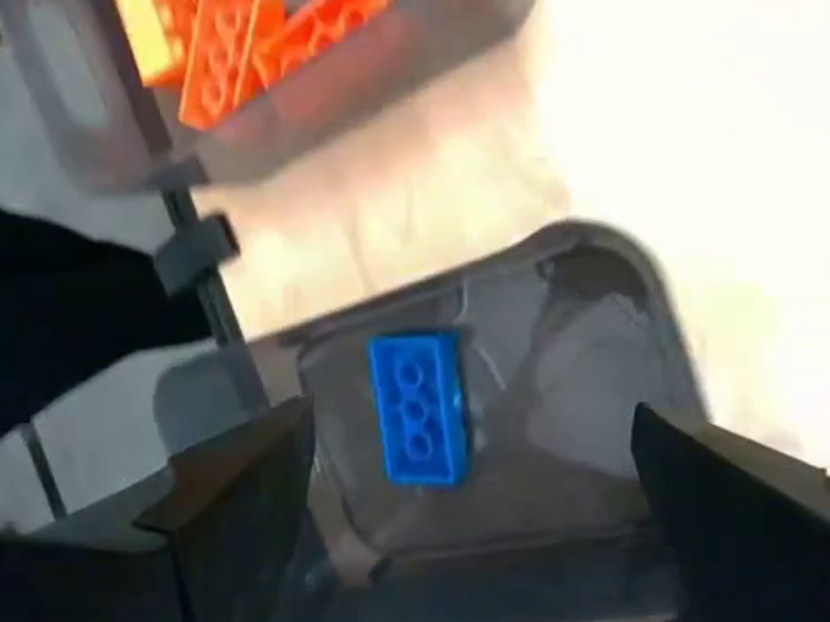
The small blue block @ (415, 362) is approximately 3.8 cm in width.
The real-world length of the small blue block @ (415, 362) comes to approximately 6.5 cm.
